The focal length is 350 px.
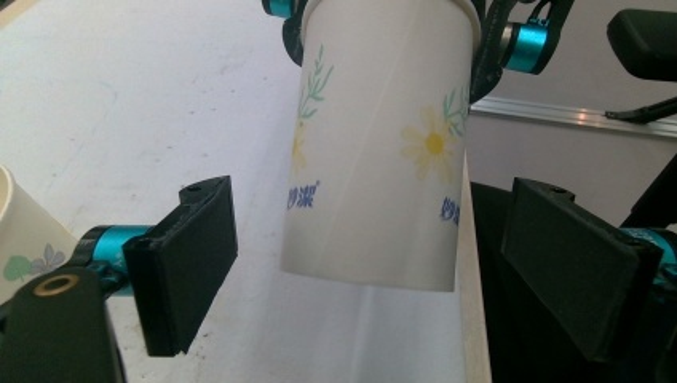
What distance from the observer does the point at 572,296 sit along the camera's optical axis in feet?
0.249

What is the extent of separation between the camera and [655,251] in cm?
6.2

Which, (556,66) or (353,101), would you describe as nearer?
(353,101)

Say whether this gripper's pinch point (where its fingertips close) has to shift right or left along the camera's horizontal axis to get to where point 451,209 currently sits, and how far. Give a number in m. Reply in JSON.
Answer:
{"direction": "right", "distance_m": 0.023}

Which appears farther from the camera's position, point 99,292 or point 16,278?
point 16,278

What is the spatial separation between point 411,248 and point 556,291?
35mm

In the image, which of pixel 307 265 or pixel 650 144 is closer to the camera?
pixel 307 265

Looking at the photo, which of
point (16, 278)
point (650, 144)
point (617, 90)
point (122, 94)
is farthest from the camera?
point (617, 90)

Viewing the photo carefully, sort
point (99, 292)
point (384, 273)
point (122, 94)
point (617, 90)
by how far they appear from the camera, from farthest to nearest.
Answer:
point (617, 90), point (122, 94), point (384, 273), point (99, 292)

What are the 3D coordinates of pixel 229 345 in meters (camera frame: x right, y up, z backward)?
(-0.062, -0.087, -0.194)

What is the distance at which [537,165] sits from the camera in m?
0.977

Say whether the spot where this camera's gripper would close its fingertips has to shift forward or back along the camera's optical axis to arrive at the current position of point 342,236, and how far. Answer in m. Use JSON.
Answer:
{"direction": "back", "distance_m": 0.020}

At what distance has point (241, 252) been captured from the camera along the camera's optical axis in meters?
0.227

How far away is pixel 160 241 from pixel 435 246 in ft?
0.227

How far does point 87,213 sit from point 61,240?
0.216 ft

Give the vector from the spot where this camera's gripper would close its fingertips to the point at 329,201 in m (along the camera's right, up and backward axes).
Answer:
(-0.012, 0.005, 0.018)

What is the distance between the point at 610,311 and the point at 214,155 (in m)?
0.264

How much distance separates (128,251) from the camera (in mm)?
67

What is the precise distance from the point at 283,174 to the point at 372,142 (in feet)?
0.578

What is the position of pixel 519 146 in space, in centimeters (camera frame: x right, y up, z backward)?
(53.5, 13.4, -102.1)

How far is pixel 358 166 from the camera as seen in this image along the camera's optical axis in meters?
0.094

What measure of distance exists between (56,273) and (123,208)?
20.9 cm

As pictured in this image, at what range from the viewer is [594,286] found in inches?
2.75

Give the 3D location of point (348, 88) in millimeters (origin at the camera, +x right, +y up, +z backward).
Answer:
(3, 29, -97)

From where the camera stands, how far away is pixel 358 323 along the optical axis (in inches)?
7.84

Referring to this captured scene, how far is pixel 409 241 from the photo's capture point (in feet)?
0.309

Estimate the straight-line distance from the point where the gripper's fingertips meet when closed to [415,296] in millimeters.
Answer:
115
